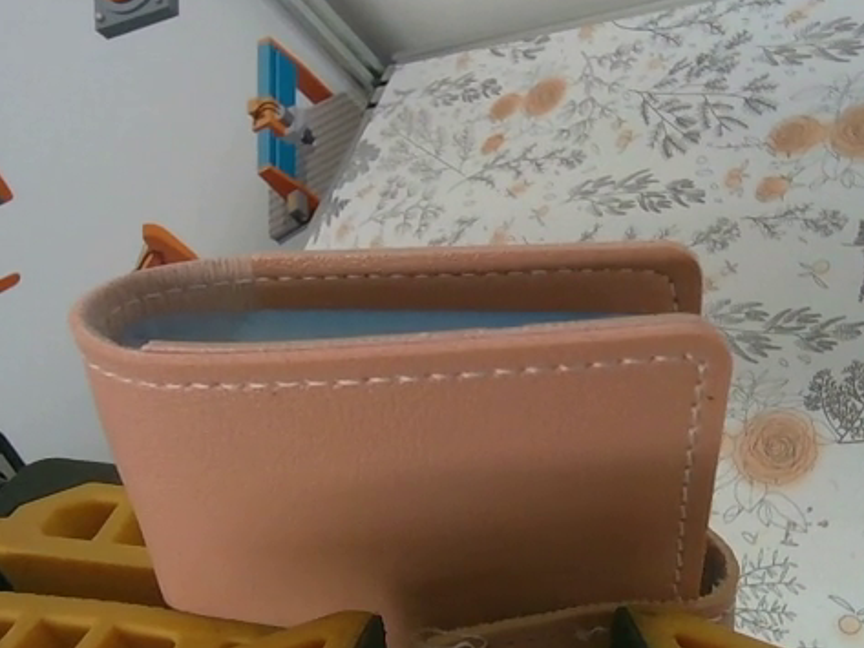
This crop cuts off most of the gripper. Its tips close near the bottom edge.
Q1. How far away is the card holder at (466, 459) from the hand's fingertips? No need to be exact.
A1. It measures 3 cm.

